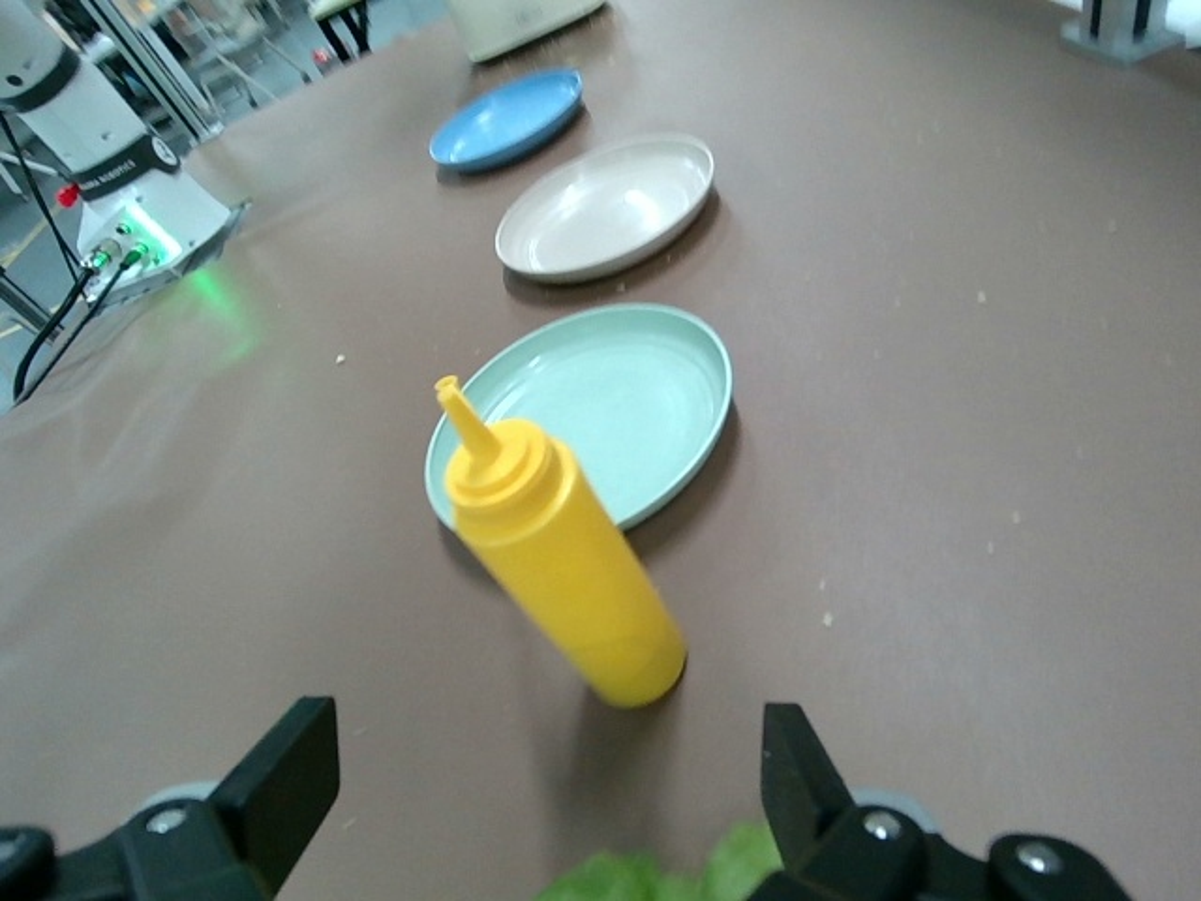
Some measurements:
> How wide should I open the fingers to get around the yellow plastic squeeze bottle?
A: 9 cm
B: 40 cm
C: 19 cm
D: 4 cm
D
